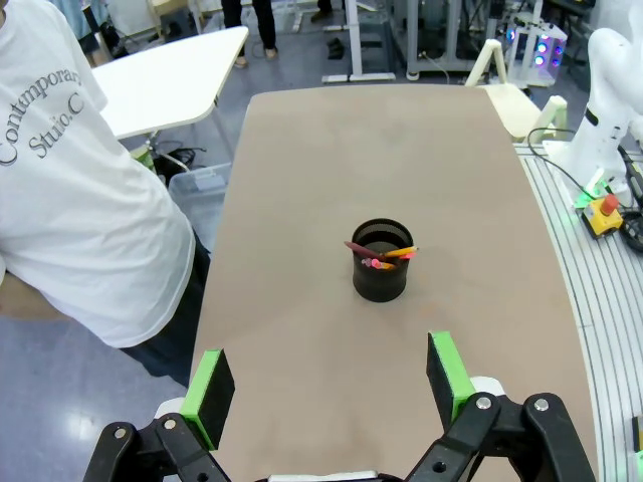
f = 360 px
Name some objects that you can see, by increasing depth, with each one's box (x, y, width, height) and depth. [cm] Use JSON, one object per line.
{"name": "pencil", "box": [345, 241, 41, 20], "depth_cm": 46.5}
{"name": "black mesh pen holder", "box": [352, 218, 62, 84], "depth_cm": 51.3}
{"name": "white table", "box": [515, 145, 128, 337], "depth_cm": 64.6}
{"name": "white table", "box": [93, 26, 155, 131], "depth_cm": 98.2}
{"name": "cream chair", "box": [465, 39, 102, 104], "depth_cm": 105.1}
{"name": "clear plastic bin", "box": [169, 164, 63, 87], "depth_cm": 191.4}

